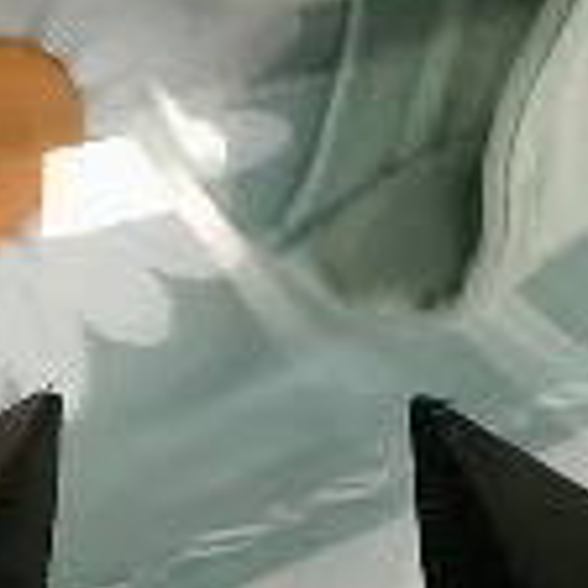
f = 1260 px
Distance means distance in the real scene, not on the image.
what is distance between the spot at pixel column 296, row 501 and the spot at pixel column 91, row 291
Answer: About 0.093 m.
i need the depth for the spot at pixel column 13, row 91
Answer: About 0.200 m.
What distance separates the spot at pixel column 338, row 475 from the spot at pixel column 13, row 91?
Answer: About 0.140 m.
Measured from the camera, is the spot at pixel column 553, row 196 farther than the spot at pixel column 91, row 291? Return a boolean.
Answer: True
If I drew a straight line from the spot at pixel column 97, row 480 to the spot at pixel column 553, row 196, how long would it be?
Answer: About 0.118 m.
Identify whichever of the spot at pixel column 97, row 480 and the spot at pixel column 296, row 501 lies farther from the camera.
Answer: The spot at pixel column 296, row 501.
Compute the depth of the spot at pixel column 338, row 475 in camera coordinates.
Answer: About 0.304 m.
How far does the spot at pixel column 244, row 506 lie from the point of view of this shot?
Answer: About 0.290 m.
